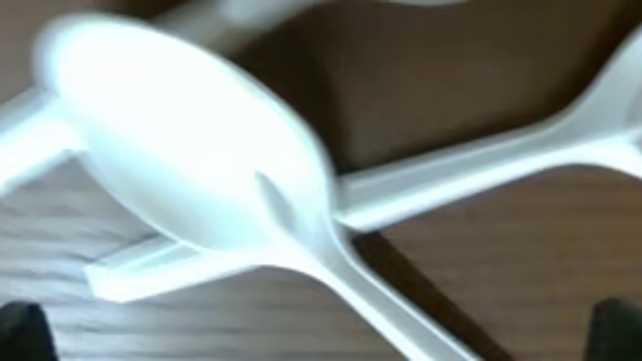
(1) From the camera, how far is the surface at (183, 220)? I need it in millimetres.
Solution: 155mm
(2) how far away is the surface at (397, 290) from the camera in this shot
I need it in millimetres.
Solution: 169mm
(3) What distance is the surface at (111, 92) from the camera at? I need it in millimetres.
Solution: 147mm
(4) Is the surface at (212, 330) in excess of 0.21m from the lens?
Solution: Nope
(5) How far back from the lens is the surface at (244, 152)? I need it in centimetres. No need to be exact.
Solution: 16cm
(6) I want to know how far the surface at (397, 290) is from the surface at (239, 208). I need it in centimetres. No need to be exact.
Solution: 4cm
